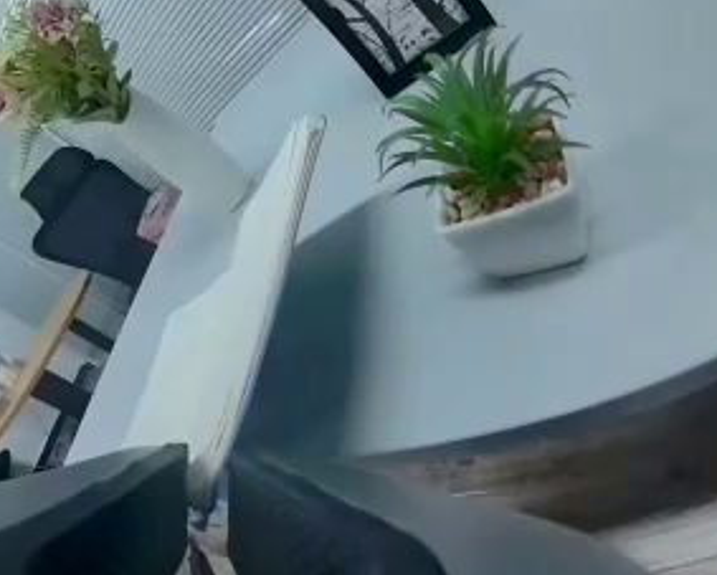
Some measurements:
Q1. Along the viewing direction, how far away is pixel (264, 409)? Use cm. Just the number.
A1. 22.4

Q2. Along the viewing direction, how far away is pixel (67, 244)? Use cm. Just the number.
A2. 108.6

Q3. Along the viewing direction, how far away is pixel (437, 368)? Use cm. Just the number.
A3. 17.2

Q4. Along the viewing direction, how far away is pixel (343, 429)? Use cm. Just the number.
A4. 18.2

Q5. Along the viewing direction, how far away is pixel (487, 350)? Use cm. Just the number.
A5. 16.2

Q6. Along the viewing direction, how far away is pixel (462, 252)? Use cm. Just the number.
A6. 15.4

